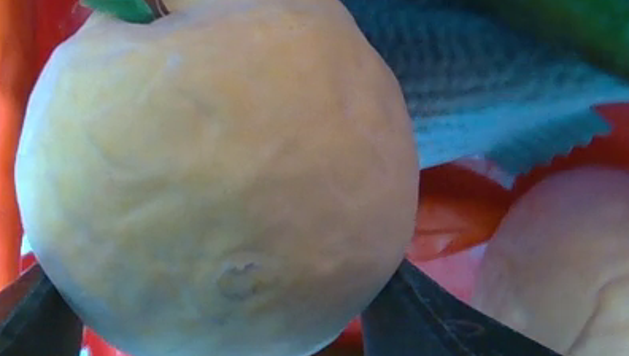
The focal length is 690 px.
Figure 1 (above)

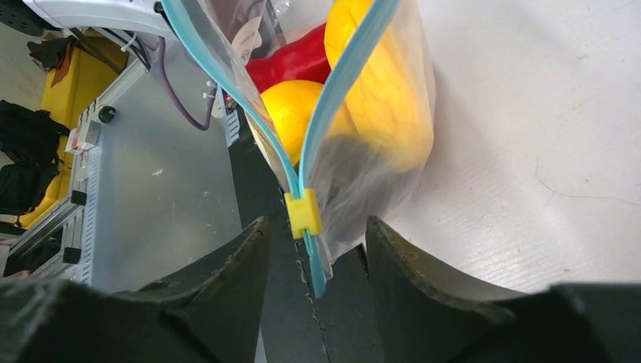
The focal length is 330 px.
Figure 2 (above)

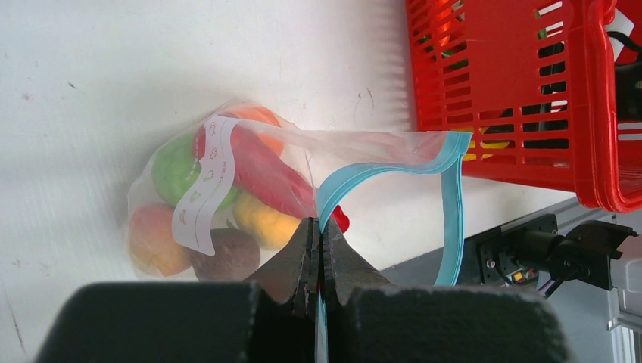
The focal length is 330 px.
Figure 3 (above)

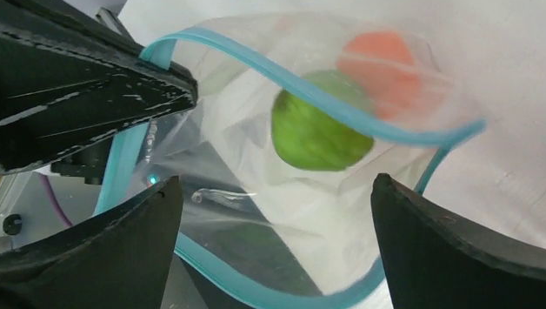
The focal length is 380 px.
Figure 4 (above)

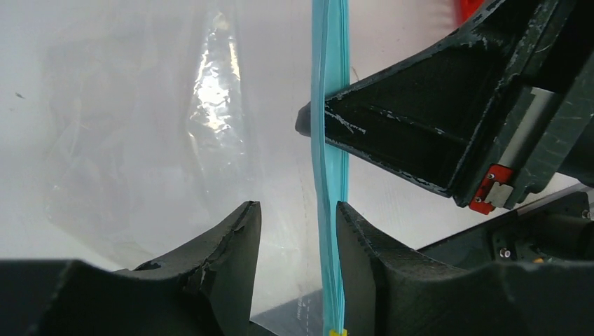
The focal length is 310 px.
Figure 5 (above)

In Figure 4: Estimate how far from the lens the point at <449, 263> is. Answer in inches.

3.2

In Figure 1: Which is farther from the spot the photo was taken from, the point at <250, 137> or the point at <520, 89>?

point at <520, 89>

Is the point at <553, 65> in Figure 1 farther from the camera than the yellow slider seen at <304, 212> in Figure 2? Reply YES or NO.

YES

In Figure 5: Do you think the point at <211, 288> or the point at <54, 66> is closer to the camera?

point at <211, 288>

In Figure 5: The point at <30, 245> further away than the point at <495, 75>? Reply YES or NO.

YES

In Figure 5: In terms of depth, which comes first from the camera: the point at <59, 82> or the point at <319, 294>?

point at <59, 82>

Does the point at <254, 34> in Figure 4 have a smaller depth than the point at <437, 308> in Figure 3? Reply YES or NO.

NO

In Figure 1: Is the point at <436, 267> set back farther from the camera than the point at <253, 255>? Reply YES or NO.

YES

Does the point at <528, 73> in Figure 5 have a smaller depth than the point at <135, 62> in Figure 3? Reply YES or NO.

YES

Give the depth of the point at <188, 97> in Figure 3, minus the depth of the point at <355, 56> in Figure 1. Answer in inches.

8.8

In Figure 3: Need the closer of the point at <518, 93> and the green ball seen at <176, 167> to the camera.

green ball seen at <176, 167>

